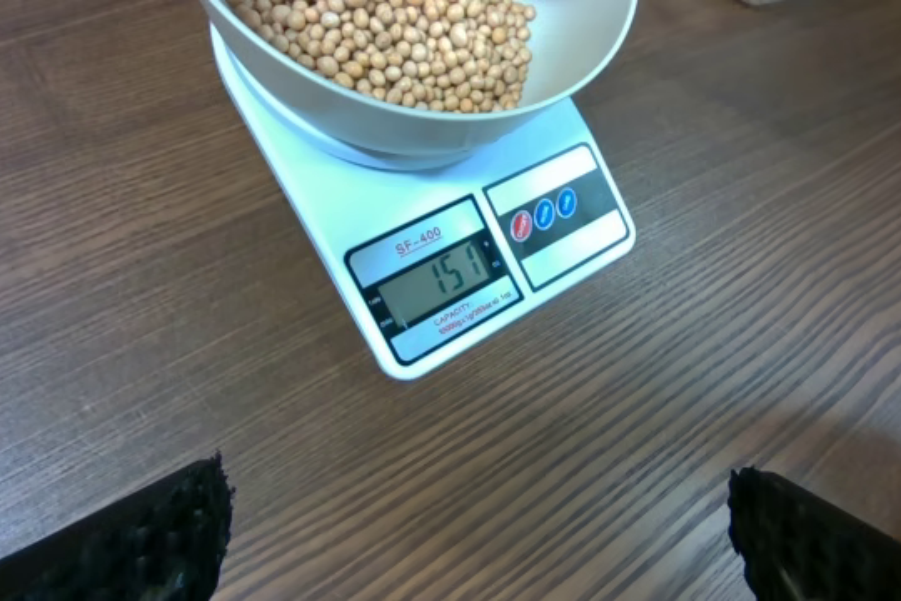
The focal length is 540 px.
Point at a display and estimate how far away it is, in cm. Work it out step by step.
Location: (453, 272)
Opposite edges: (389, 308), (483, 254)
Span in pixels = √((483 − 389)² + (308 − 254)²) = 108 px
Real span ≈ 5.0 cm
Distance = focal length × real span / span in pixels = 540 × 5.0 / 108 = 25.0 cm
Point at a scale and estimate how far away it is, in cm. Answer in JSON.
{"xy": [461, 241], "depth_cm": 24.8}
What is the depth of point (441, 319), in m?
0.242
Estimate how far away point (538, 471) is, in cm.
26.0
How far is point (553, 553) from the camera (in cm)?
25.5
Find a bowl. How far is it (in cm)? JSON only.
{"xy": [579, 27], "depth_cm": 22.5}
